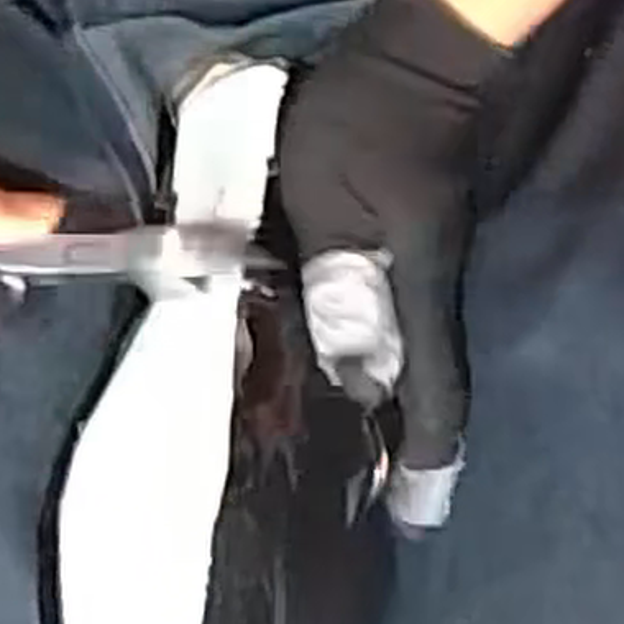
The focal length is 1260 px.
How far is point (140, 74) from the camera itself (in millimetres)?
451

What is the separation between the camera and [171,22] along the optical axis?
1.458 feet

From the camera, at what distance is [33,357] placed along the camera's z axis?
0.421 meters

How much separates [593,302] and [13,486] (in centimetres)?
19.5

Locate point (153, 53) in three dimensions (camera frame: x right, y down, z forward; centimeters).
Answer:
(-5.6, -9.2, 45.1)

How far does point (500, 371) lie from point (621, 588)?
0.270ft

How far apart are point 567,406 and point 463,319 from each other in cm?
5.0

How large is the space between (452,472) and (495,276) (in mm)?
69

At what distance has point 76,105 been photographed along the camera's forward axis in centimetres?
44.1

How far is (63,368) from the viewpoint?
0.422 m

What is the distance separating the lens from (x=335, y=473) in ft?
1.253

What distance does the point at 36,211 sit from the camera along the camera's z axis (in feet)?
1.274

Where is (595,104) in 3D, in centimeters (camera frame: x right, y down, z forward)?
(10.1, -7.4, 43.9)

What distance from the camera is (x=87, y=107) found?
0.442 meters

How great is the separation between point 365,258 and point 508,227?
0.232ft

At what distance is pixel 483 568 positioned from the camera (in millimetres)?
408

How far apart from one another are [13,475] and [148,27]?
0.159 metres

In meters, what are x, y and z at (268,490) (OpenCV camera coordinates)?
(-0.012, 0.049, 0.357)
